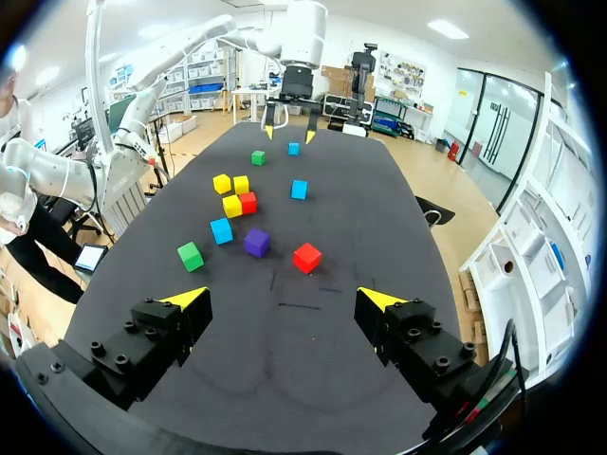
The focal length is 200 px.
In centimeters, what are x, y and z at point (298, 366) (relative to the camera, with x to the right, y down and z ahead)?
(0.9, 17.5, 19.5)

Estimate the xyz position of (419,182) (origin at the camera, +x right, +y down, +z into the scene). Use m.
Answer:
(1.651, -0.495, 2.164)

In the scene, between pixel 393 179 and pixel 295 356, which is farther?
pixel 393 179

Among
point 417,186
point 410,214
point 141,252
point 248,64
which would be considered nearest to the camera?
point 141,252

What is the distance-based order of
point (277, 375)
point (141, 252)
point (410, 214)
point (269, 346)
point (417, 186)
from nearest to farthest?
point (277, 375) → point (269, 346) → point (141, 252) → point (410, 214) → point (417, 186)

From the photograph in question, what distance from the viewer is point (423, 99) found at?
314.7cm

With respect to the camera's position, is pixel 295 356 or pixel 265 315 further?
pixel 265 315

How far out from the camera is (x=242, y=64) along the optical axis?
3.380m

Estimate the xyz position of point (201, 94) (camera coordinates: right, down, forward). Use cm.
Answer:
(-214.0, -303.3, 374.7)

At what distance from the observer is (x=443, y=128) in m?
3.376

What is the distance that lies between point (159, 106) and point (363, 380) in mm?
5587

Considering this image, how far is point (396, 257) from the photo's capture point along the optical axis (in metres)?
0.327

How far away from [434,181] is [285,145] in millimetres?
2601

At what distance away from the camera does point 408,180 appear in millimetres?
2155

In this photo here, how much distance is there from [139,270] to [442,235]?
6.786 feet

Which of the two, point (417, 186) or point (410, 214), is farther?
point (417, 186)

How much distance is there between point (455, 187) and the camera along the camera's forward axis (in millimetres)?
2239

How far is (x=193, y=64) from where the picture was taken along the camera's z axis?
10.730ft

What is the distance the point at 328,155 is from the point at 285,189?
24.6cm

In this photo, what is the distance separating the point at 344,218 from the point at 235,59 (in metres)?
4.853

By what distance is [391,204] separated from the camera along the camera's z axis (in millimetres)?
444

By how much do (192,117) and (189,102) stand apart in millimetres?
1268

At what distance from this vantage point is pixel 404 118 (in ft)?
11.531
